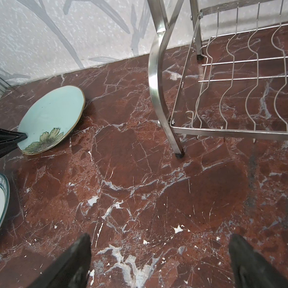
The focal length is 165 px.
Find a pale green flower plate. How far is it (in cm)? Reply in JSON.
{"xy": [51, 116], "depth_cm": 43.8}
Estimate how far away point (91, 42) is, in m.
0.484
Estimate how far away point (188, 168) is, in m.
0.264
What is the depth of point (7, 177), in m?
0.395
